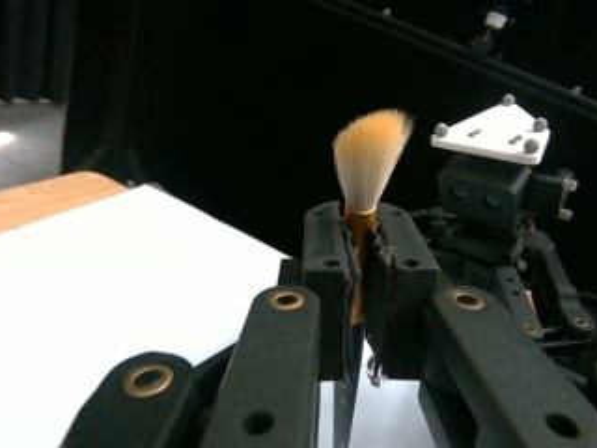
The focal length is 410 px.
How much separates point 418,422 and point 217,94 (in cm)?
112.9

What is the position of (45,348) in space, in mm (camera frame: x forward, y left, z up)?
(316, 193, -95)

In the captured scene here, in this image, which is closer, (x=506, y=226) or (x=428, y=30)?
(x=506, y=226)

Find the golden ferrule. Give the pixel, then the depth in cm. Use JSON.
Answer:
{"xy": [359, 228], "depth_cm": 9.8}

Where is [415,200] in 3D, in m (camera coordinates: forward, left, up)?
(1.109, -0.324, 0.064)

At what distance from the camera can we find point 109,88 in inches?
52.97

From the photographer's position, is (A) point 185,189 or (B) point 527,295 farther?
(A) point 185,189

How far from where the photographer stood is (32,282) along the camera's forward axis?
0.37 m

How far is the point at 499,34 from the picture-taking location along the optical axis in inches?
38.02

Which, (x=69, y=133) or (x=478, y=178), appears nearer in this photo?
(x=478, y=178)

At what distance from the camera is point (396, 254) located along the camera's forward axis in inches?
3.20

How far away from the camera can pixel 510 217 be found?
0.660 feet

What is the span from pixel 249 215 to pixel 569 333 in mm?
1216

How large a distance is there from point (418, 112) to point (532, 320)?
955 millimetres

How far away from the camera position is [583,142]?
3.043ft

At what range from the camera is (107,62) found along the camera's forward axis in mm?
1295

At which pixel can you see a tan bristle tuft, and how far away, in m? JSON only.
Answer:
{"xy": [368, 154], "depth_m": 0.089}

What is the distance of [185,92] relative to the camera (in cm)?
131.1

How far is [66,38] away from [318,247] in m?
2.67
